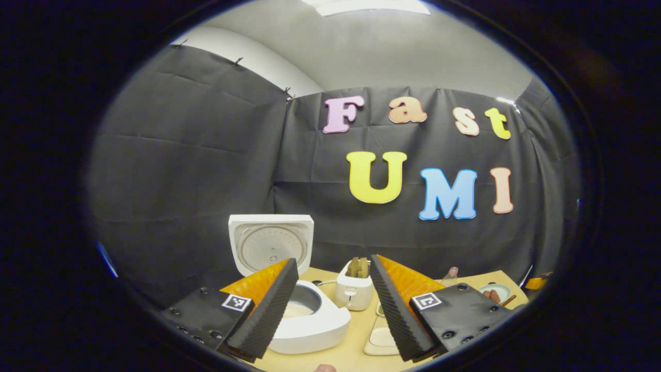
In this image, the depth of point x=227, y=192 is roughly 84 centimeters.
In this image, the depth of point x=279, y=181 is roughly 112 centimeters.
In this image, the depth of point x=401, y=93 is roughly 91 centimeters.
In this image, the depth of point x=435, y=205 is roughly 79 centimeters.
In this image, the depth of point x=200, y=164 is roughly 68 centimeters.
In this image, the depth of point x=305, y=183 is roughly 106 centimeters.
